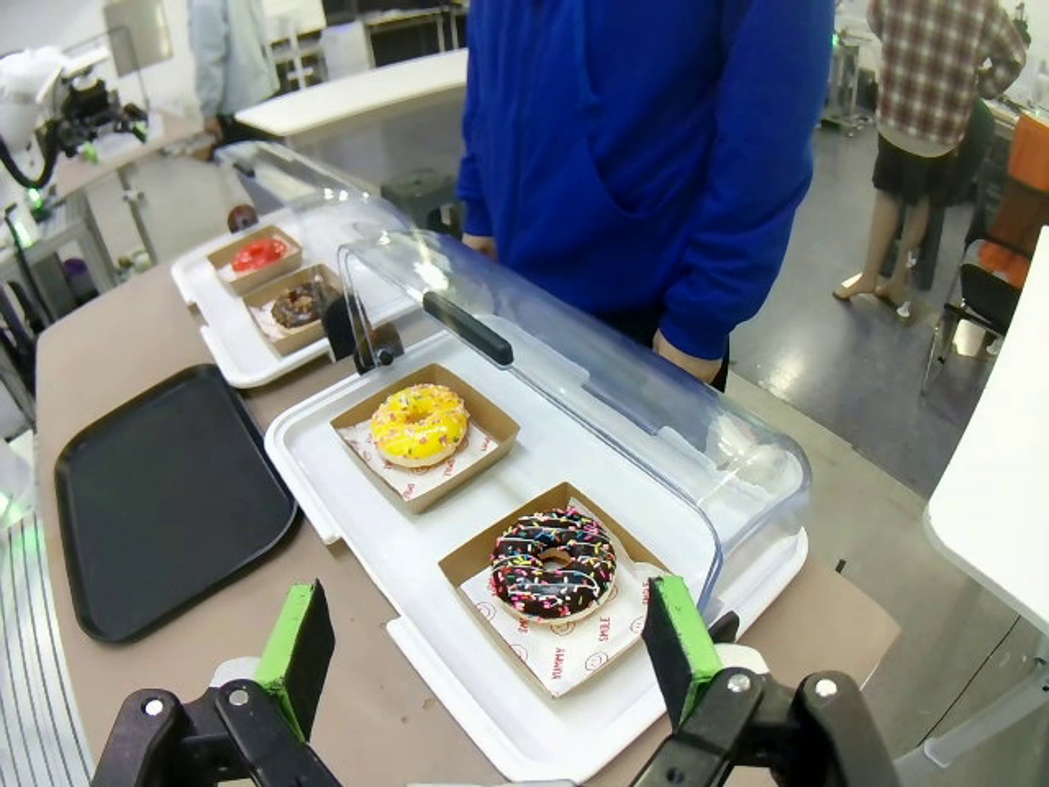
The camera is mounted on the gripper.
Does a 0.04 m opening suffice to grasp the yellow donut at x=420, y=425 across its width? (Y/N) N.
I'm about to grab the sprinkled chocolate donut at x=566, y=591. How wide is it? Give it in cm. Something like 9.3 cm.
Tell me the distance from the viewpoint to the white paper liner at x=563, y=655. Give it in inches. Looks like 15.9 in.
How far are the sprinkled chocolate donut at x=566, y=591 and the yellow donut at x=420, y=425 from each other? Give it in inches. Estimated: 8.7 in.
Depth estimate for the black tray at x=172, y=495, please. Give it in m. Roughly 0.542 m from the viewpoint.
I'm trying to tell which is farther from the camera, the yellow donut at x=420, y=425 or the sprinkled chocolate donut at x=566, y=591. That's the yellow donut.
